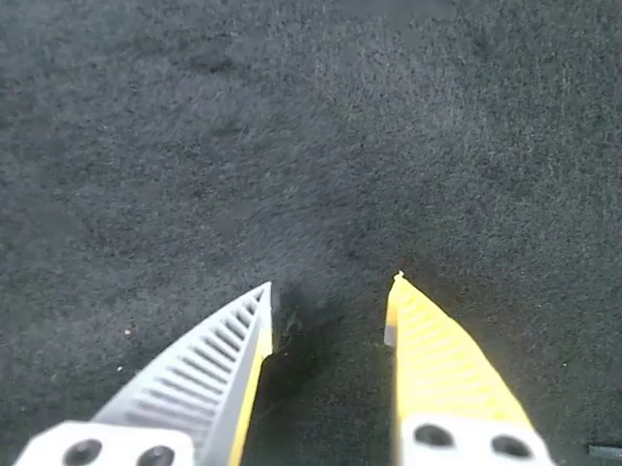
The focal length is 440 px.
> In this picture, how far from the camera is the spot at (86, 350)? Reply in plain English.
The depth is 13.9 centimeters.
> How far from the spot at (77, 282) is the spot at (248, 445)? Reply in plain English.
Estimated: 7.9 centimeters.
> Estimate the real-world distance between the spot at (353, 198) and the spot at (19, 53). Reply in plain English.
Estimated: 10.5 centimeters.
